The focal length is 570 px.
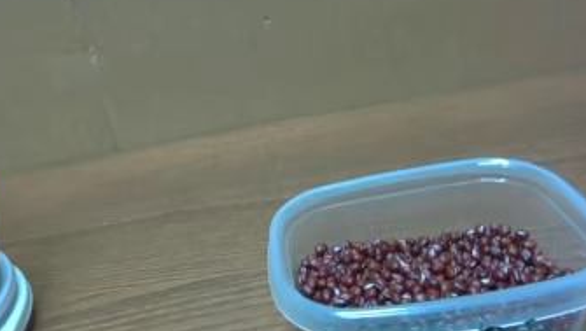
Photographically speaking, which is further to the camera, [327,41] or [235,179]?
[327,41]

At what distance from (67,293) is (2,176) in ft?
0.939

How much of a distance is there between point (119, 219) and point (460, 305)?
33.1 cm

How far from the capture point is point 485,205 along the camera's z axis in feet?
1.154

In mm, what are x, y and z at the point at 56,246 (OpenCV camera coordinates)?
(-207, 71, 476)

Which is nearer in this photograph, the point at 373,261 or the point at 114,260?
the point at 373,261

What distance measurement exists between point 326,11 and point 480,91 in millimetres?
174

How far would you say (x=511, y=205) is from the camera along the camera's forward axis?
347 millimetres

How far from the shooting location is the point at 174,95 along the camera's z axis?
60.6cm

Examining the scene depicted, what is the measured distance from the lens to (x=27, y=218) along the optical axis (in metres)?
0.527

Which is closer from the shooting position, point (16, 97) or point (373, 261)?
point (373, 261)

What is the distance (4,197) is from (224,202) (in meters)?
0.266

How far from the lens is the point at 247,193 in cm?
50.3

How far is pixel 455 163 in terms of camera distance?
35.1 cm

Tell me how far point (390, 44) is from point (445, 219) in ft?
0.937

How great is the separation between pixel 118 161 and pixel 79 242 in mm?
151

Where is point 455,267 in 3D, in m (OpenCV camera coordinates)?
(0.085, 0.054, 0.325)

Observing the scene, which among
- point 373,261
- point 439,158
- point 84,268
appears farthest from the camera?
point 439,158

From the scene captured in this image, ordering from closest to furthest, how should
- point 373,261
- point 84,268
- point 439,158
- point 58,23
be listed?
point 373,261
point 84,268
point 439,158
point 58,23

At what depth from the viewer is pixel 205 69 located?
596 mm

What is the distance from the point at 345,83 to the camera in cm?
61.2

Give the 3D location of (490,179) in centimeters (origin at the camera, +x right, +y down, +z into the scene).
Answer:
(11.0, 0.7, 34.5)

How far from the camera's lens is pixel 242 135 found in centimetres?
61.2
